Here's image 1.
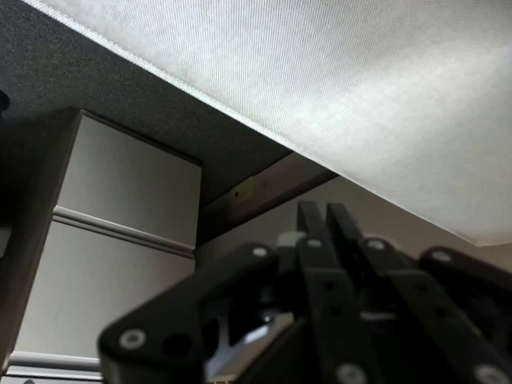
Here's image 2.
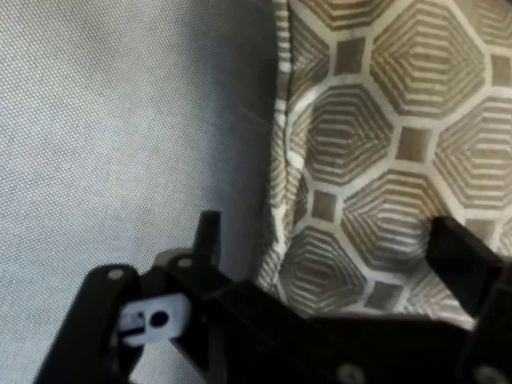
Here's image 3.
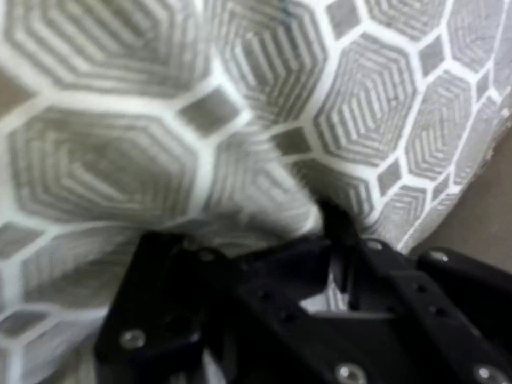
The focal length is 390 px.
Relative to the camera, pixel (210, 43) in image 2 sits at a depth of 210 millimetres.
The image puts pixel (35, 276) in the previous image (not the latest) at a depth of 177 millimetres.
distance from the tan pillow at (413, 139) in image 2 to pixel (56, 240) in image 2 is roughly 163 millimetres
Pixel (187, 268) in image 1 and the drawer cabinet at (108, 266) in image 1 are 223 millimetres apart.
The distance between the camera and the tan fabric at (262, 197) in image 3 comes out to 117 millimetres.
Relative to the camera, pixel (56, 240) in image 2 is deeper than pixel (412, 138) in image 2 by 24 millimetres.
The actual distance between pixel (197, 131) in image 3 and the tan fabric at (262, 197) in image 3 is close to 30 millimetres.
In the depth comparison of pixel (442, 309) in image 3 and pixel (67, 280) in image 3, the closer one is pixel (442, 309) in image 3.
